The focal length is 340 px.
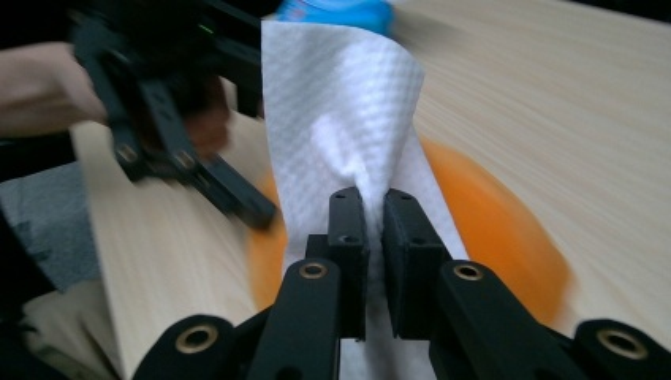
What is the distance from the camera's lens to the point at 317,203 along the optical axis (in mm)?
119

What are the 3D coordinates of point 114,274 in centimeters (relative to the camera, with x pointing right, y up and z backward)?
(-15.5, -5.9, -24.1)

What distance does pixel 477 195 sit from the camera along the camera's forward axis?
0.25 meters

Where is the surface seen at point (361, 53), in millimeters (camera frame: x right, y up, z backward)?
(9, 45, -111)

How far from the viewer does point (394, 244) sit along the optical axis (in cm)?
8.2

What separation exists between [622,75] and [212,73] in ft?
1.23

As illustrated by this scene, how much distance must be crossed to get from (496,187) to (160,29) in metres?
0.23

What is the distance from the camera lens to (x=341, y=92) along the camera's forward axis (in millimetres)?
115

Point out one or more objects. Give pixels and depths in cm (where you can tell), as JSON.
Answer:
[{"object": "tissue", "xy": [348, 135], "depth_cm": 11.4}, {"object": "ball", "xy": [491, 230]}]

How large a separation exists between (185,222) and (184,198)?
26mm

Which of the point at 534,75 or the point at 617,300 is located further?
the point at 534,75

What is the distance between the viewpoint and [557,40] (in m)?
0.39

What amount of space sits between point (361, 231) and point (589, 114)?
314 mm

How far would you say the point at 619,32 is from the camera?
0.38 m

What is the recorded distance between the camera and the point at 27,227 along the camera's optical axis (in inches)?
50.63

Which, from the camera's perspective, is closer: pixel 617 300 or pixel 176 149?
pixel 176 149

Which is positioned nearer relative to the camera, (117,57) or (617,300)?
(117,57)

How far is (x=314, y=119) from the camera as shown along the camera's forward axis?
11.8cm
